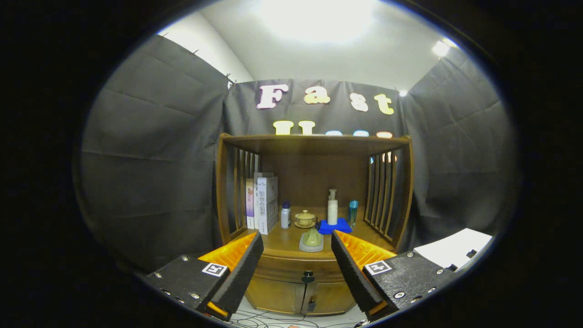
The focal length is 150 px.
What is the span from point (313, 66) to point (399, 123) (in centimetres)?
207.6

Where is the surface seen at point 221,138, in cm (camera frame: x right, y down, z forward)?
(-21.6, -10.5, 39.0)

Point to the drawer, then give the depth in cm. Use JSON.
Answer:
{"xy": [291, 272], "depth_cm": 34.2}

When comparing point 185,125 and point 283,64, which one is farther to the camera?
point 283,64

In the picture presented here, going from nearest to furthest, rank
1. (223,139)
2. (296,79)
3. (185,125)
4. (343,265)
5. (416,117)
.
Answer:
(343,265) → (223,139) → (185,125) → (416,117) → (296,79)

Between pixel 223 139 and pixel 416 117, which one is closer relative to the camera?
pixel 223 139

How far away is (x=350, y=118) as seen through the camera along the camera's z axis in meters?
1.22

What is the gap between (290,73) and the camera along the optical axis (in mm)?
2454

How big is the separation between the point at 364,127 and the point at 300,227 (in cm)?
112.4

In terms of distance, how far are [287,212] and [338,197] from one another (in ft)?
0.88

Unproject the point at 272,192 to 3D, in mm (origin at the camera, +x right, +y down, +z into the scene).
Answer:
(-89, 98, 566)

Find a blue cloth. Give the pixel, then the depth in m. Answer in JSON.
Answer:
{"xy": [340, 226], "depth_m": 0.554}

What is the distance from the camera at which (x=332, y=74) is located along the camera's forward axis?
2.24 meters

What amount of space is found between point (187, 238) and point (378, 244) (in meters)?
1.04

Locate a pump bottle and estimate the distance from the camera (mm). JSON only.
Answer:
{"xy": [332, 207], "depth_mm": 602}

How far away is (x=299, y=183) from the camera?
0.71 m

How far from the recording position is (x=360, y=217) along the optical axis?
0.66 metres

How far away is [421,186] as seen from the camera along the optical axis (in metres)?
0.89

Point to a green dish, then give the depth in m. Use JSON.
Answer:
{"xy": [312, 239], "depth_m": 0.404}

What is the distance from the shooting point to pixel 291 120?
1.23 meters

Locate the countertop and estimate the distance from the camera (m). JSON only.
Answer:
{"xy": [282, 243], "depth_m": 0.442}

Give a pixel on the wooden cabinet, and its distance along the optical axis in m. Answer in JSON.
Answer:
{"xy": [314, 205], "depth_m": 0.694}

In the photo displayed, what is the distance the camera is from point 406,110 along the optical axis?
112.6cm
